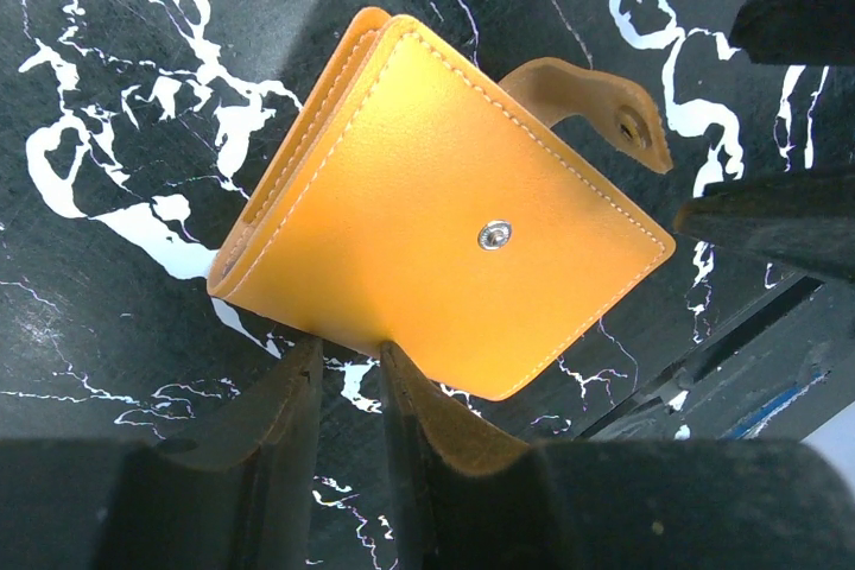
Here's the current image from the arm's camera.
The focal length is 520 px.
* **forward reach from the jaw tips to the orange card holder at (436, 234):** 0.7 cm
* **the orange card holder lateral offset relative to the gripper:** right by 2.2 cm
